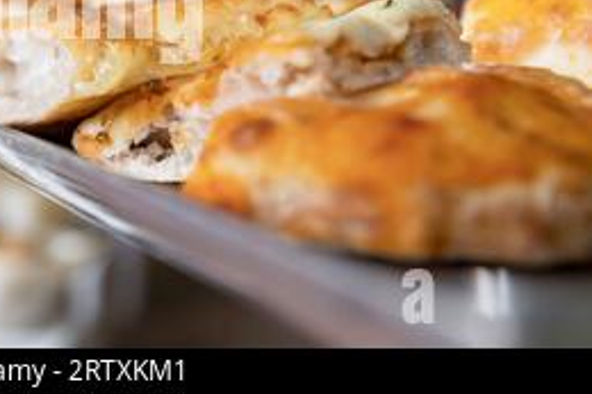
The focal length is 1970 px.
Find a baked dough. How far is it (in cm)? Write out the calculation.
Location: (260, 76)
Edge pixels: (78, 149), (451, 17)
Apparent size = sqrt((451 - 78)**2 + (149 - 17)**2) = 396 px
Physical size ~ 8.5 cm
Distance = focal length * physical size / apparent size = 1970 * 8.5 / 396 = 42.3 cm
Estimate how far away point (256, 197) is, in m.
0.382
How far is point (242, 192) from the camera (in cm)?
38.4
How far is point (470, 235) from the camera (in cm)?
37.0
